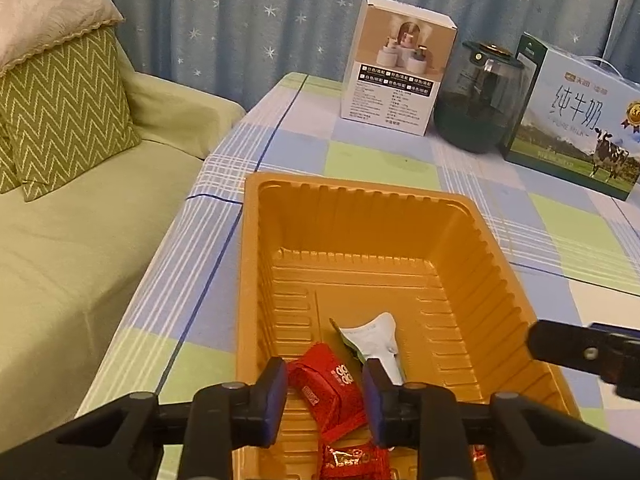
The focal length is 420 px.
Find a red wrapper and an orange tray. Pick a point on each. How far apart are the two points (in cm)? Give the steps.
Red wrapper: pixel (317, 375), depth ≈ 26.5 cm
Orange tray: pixel (342, 252), depth ≈ 39.2 cm
Offset across the image ≈ 8.5 cm
Depth offset = 39.2 - 26.5 = 12.7 cm
Straight-line distance = √(offset across the image² + depth offset²) = √(8.5² + 12.7²) = 15.3 cm
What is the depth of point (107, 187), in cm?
91.7
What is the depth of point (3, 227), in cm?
75.8
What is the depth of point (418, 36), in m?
0.53
